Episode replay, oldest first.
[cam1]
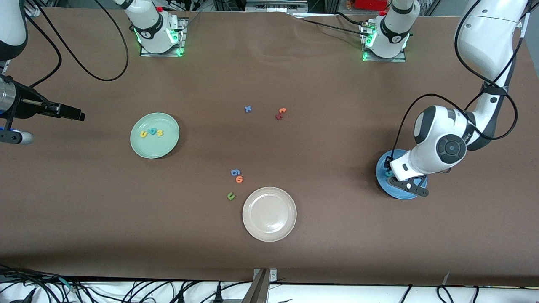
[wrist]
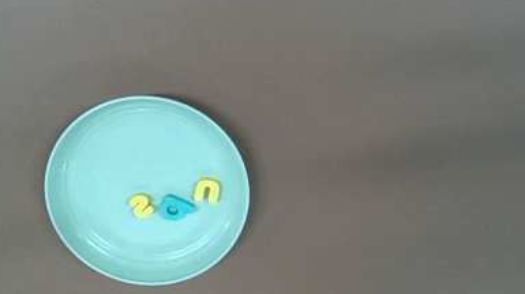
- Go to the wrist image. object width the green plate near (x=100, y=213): 20.0 cm
